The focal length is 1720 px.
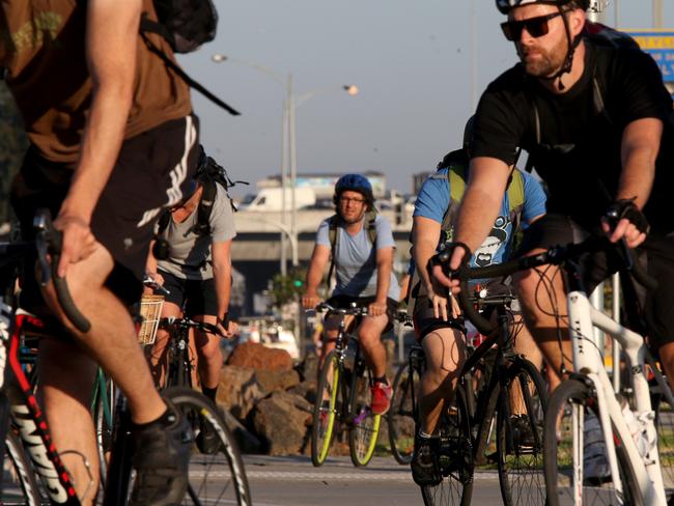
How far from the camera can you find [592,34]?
5750 mm

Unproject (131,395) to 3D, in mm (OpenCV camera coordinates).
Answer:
(-537, 372, 4492)

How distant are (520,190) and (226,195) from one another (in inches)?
74.7

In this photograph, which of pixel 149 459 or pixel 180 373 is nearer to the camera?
pixel 149 459

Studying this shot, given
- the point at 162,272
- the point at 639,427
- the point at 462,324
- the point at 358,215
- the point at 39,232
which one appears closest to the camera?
the point at 39,232

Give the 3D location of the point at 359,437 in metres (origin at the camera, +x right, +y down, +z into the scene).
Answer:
(0.16, 1.33, 12.41)

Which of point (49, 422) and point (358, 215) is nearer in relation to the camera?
point (49, 422)

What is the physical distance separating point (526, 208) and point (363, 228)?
3.95 metres

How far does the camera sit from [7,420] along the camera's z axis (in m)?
4.40

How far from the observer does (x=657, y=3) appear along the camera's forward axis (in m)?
24.7

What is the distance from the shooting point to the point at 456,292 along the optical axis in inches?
211

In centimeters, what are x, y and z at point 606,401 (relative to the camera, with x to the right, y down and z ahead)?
(80, 44, 512)

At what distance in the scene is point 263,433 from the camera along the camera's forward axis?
13758 mm

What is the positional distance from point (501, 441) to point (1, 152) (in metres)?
63.8

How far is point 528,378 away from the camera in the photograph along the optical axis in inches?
270

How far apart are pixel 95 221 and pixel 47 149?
431 millimetres

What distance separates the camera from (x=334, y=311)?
12.5m

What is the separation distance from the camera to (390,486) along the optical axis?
9969 mm

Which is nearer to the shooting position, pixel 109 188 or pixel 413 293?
pixel 109 188

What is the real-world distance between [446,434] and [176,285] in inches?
104

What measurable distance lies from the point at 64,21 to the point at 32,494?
1274 mm

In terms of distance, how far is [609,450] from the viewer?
5.05 meters

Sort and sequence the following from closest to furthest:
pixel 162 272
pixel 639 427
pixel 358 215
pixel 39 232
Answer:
pixel 39 232, pixel 639 427, pixel 162 272, pixel 358 215
